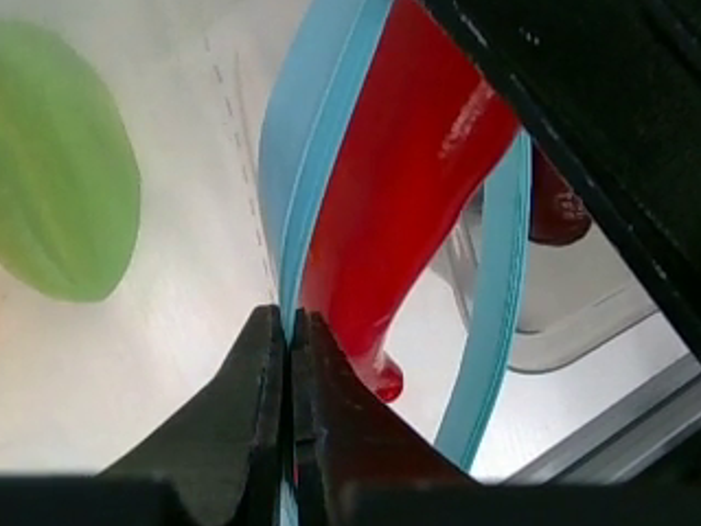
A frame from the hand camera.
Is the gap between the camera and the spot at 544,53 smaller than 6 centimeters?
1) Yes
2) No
2
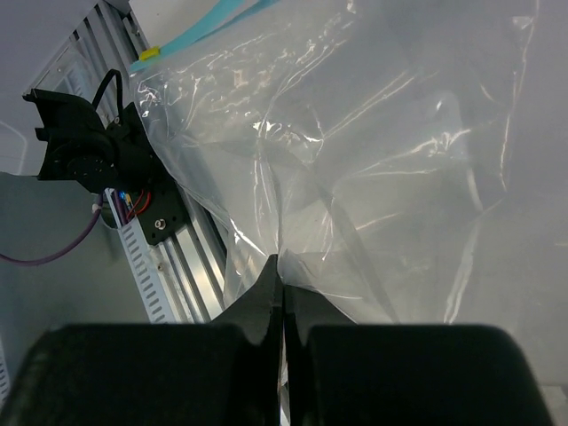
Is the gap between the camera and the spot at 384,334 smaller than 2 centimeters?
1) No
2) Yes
1
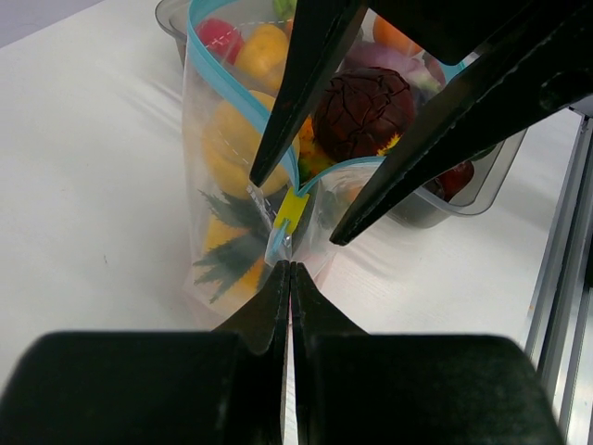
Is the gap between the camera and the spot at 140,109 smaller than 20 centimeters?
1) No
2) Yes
1
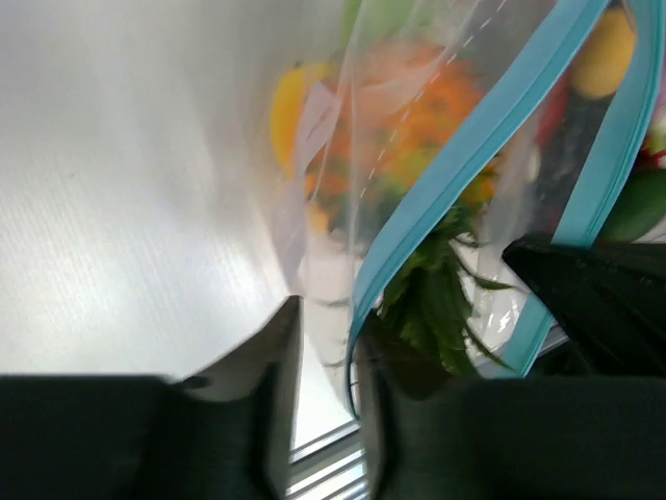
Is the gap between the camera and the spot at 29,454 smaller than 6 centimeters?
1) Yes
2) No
1
